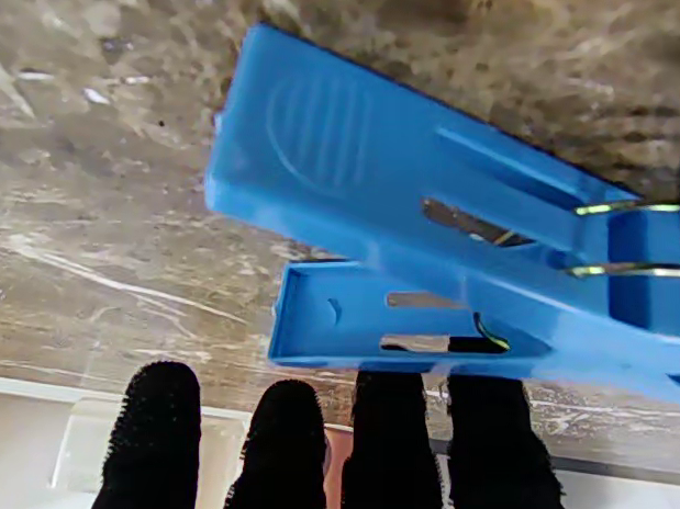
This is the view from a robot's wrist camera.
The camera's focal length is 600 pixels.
Input: Which is the closer of the two, point (570, 63) or point (113, 87)? Return JSON.
Output: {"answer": "point (570, 63)"}
Input: Which is the closer of the two, point (262, 109) or point (90, 78)? Return JSON.
Output: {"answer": "point (262, 109)"}
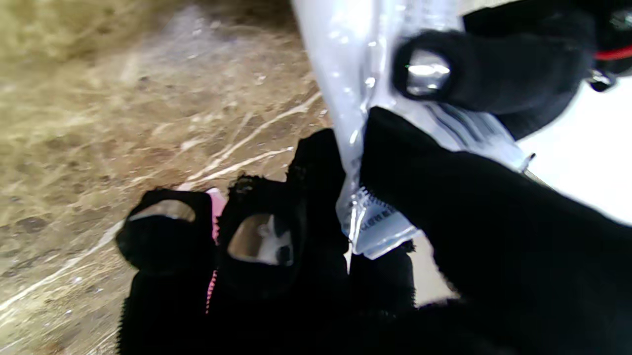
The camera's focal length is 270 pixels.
Input: Which is the closer of the two, point (319, 107) or point (59, 250)? Return JSON.
Output: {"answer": "point (59, 250)"}
Input: Which is the closer of the two, point (112, 187) or point (117, 68)? Return JSON.
Output: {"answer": "point (117, 68)"}
